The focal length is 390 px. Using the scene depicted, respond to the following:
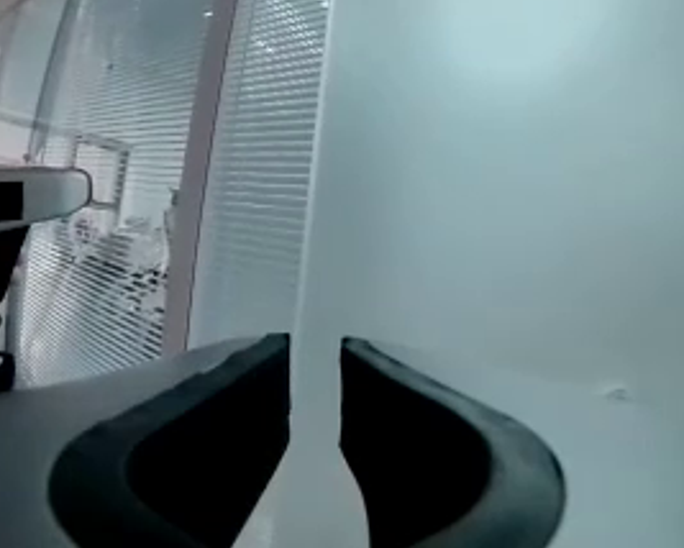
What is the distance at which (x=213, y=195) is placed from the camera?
84.5 cm

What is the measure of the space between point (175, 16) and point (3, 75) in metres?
1.793

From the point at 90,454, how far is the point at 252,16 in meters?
0.967

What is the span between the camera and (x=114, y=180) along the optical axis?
1023 mm

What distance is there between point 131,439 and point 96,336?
49.22 inches

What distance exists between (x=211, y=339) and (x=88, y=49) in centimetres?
120.5

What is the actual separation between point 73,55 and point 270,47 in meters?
1.101

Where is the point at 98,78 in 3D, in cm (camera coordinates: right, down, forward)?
(-86.7, -63.5, 108.1)

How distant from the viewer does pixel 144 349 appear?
0.975 m

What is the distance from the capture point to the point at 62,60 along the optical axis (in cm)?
124.0

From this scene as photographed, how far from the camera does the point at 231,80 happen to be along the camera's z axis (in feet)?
2.632

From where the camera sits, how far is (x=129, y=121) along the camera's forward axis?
988 millimetres

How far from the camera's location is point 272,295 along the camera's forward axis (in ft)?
2.598

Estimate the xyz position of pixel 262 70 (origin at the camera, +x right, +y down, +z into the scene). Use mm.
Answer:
(-180, -446, 763)

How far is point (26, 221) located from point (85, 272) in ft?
3.742

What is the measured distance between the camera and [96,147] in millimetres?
1077

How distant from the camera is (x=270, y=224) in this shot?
2.559 feet

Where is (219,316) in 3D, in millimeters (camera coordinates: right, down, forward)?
(-269, 101, 860)
